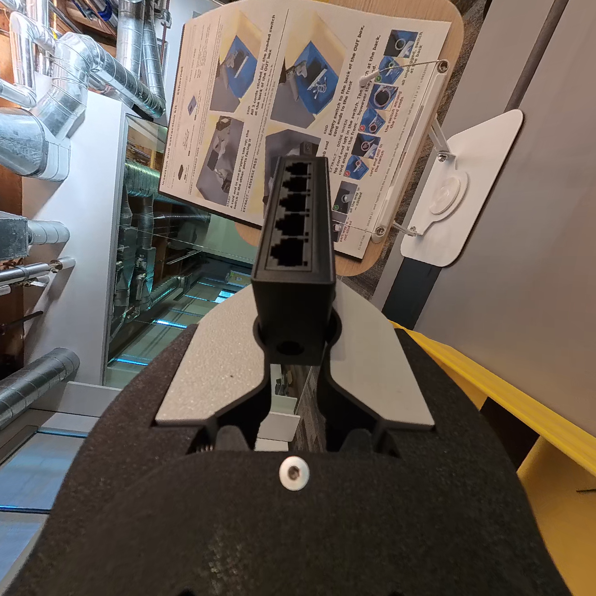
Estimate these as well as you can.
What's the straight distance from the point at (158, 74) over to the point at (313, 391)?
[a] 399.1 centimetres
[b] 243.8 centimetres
a
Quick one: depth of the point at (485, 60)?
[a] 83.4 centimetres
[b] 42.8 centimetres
b
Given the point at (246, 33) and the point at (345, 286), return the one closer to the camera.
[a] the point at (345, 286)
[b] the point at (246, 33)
a
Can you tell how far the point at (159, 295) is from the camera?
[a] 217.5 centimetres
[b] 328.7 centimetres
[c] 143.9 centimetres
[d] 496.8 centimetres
d
